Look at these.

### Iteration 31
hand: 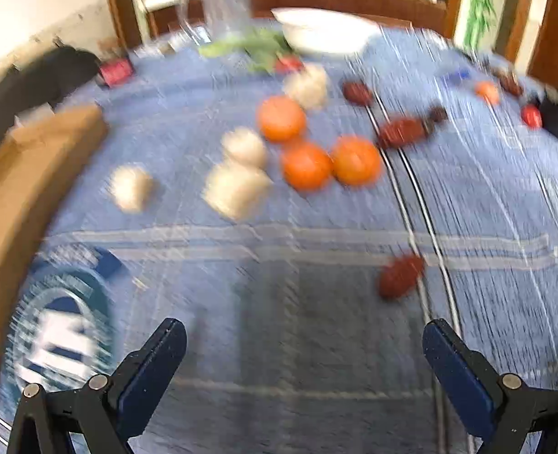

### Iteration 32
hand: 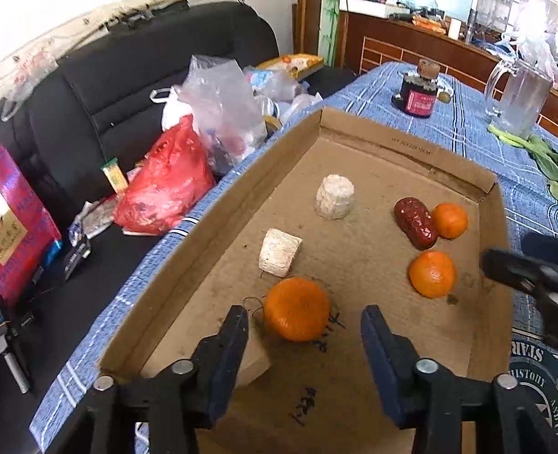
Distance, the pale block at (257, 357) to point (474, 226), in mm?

229 millimeters

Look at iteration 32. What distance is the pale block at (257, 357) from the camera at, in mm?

126 millimeters

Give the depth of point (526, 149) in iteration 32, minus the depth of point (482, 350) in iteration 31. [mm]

224 millimeters

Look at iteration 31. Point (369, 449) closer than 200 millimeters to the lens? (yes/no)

Yes

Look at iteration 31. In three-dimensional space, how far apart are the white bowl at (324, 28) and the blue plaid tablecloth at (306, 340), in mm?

341 millimeters

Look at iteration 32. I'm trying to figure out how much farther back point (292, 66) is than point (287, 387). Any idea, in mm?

891 millimeters

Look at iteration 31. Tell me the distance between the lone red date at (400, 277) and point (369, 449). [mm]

81 millimeters

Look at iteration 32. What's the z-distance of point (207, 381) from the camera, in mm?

71 millimeters

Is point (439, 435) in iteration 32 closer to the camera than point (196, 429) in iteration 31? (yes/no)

Yes

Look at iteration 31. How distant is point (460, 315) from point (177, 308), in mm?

146 millimeters

